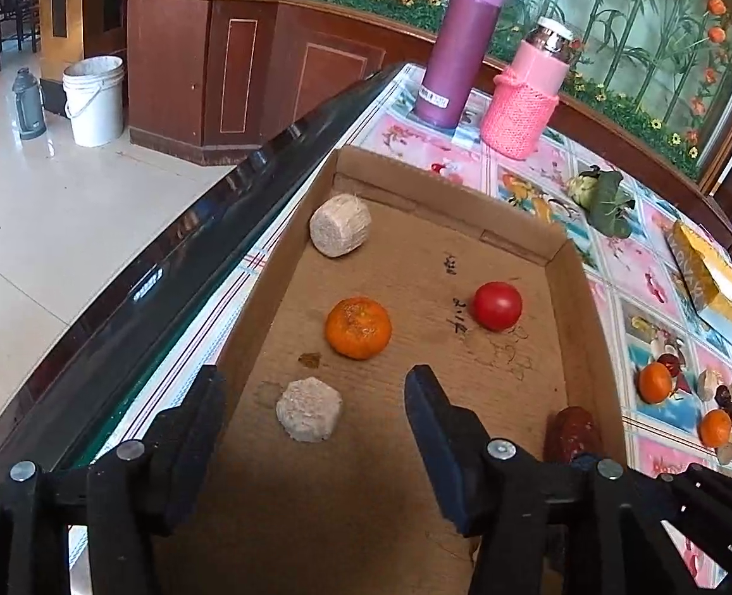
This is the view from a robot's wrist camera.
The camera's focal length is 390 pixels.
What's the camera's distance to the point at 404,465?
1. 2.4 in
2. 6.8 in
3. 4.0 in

2. 6.8 in

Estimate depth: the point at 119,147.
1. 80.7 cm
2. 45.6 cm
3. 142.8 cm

3. 142.8 cm

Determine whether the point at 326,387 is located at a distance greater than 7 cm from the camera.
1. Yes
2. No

1. Yes

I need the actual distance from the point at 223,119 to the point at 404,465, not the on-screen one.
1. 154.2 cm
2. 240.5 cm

1. 154.2 cm

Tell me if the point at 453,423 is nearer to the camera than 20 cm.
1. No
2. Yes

2. Yes

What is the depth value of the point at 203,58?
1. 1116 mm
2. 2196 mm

1. 1116 mm

